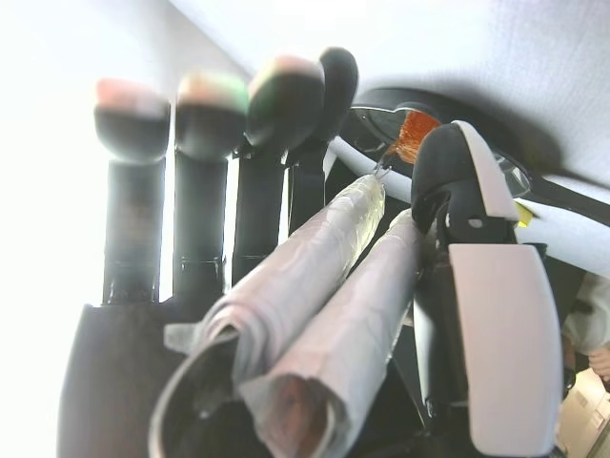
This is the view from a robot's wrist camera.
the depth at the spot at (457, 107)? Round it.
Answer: 16 cm
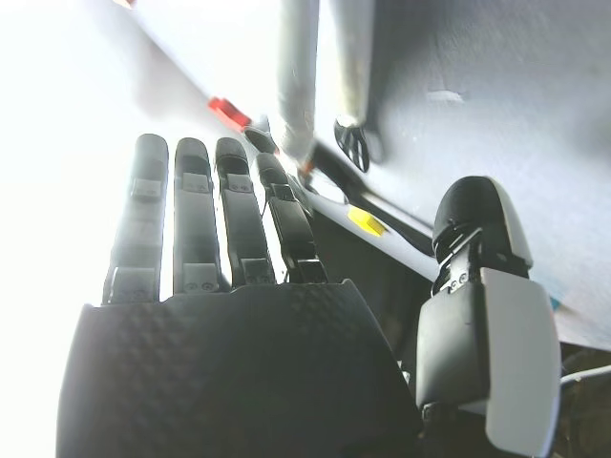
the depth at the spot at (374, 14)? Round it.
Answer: 12 cm
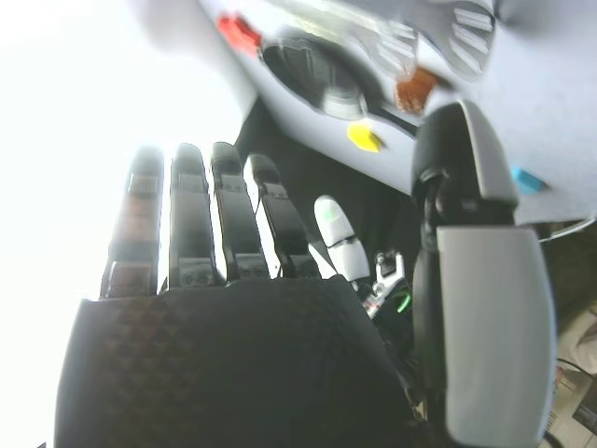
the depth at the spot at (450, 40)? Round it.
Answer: 23 cm
